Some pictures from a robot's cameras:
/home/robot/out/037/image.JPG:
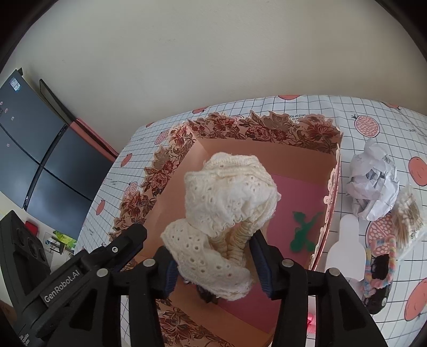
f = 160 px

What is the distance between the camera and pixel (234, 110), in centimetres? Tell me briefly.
Approximately 40.2 centimeters.
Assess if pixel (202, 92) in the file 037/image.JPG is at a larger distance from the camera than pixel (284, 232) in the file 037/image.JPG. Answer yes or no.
yes
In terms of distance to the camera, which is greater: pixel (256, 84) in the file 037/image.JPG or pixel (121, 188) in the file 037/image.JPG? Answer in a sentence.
Pixel (121, 188) in the file 037/image.JPG is further away.
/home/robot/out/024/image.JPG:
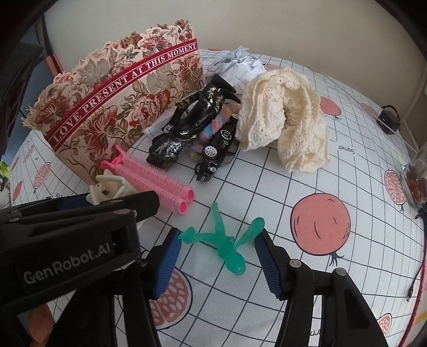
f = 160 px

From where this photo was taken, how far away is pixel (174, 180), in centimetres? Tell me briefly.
About 12.8 centimeters.
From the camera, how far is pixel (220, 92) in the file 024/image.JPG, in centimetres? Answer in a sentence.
The camera is 11.6 centimeters from pixel (220, 92) in the file 024/image.JPG.
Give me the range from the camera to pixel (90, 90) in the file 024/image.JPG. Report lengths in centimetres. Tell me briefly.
Maybe 9.7 centimeters.
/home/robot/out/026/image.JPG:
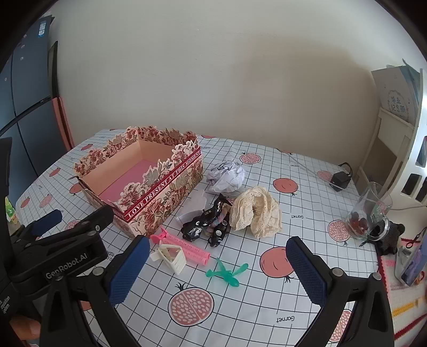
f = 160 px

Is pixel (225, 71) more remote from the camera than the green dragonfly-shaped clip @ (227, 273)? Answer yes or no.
yes
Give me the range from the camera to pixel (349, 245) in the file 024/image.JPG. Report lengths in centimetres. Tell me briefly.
About 11.2 centimeters.
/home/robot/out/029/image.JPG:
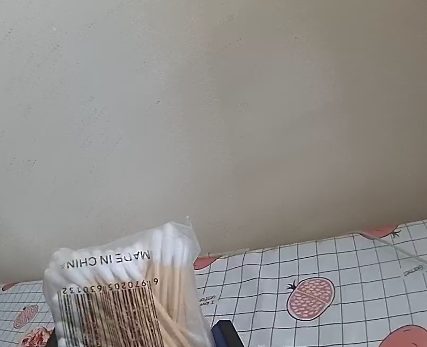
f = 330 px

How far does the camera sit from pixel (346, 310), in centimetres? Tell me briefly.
34.8 centimeters from the camera.
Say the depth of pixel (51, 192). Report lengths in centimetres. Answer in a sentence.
Pixel (51, 192) sits about 62.4 centimeters away.
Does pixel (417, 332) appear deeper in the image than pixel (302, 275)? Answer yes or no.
no
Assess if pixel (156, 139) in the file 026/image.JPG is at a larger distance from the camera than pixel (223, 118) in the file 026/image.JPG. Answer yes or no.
no
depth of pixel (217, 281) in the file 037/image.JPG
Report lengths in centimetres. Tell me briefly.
Approximately 9.1 centimeters.
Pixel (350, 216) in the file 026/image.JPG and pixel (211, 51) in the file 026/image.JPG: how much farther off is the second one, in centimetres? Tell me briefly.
16.0 centimeters behind.
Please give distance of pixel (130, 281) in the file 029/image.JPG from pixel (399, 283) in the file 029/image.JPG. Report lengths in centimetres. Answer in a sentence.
They're about 37.1 centimeters apart.
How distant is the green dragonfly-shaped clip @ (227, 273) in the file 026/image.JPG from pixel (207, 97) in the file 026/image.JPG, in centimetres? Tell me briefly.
Roughly 60.1 centimeters.
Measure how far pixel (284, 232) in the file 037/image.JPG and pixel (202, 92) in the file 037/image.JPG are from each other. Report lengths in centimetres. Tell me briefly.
Straight line: 51.7 centimeters.
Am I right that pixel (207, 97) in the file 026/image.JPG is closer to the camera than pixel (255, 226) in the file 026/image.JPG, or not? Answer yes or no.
no
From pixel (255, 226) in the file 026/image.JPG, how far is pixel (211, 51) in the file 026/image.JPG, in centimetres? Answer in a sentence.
I get 60.0 centimeters.
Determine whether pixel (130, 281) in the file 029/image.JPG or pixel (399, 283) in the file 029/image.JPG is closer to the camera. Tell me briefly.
Pixel (130, 281) in the file 029/image.JPG.
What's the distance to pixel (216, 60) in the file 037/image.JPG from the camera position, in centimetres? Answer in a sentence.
Pixel (216, 60) in the file 037/image.JPG sits about 37.3 centimeters away.
